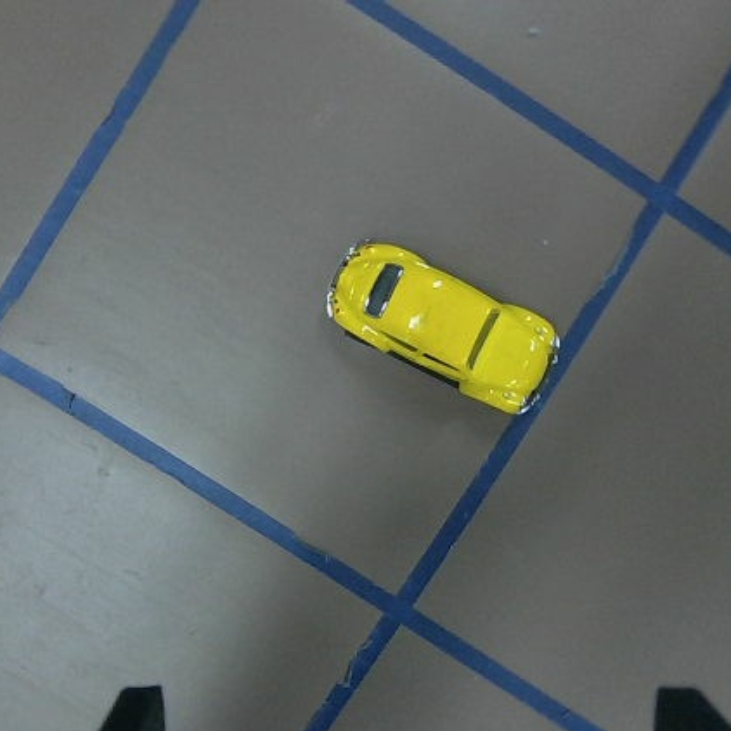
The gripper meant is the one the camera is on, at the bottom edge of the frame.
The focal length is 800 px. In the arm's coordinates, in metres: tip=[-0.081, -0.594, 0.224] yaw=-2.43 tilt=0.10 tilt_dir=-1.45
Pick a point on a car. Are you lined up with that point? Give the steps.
Car: at (492, 347)
Where the gripper would land: (344, 520)
Gap right in the picture ≈ 0.068 m
Gap up in the picture ≈ 0.082 m
Picture right, in the arm's axes = (cos(yaw), sin(yaw)) = (cos(-2.43), sin(-2.43)) = (-0.757, -0.653)
Picture up, in the arm's axes = (-sin(yaw), cos(yaw)) = (0.653, -0.757)
Move = gap right * picture right + gap up * picture up = 0.068 * (-0.757, -0.653) + 0.082 * (0.653, -0.757) = (0.002, -0.106) m
New position = tip + move = (-0.081, -0.594) + (0.002, -0.106) = (-0.079, -0.700) m
Distance to move = sqrt(0.002^2 + (-0.106)^2) = 0.106 m
Lined up (within 0.02 m)? 0.106 >= 0.02, so no
